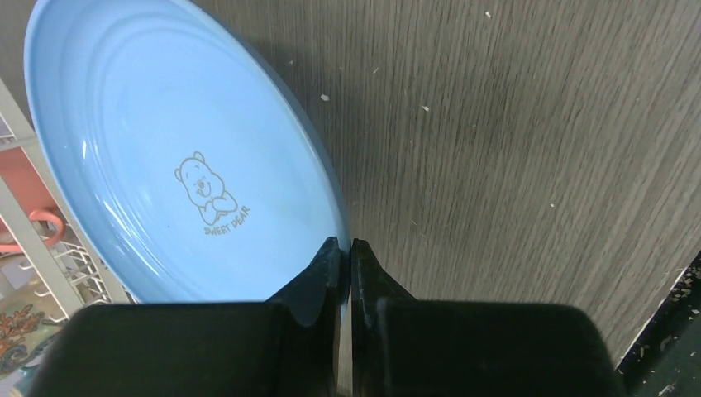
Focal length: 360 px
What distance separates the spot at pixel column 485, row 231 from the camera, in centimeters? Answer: Maybe 19.8 centimeters.
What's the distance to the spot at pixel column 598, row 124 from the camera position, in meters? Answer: The spot at pixel column 598, row 124 sits about 0.149 meters away.
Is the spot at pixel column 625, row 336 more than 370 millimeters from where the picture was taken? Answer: No.
